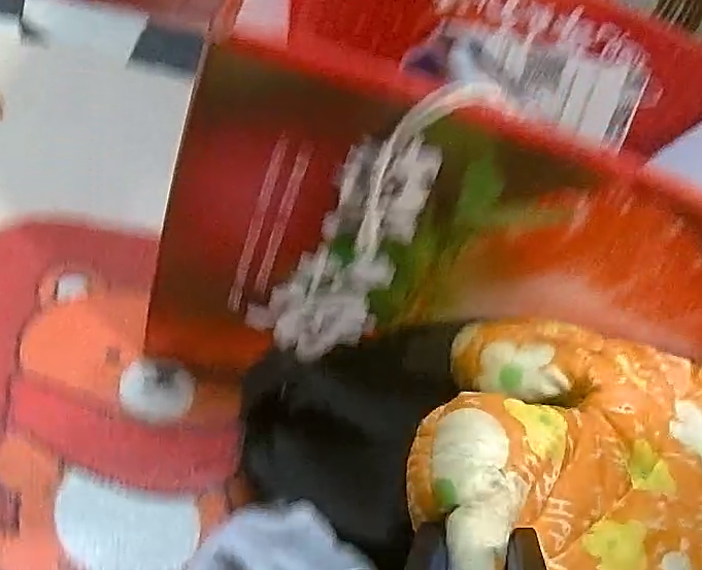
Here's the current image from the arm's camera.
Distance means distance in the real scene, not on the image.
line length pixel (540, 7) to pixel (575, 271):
0.227 m.
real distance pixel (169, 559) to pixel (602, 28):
0.362 m.
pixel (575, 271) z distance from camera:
0.243 m.
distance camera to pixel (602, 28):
0.413 m.
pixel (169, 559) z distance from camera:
0.221 m.
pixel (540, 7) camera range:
0.407 m.
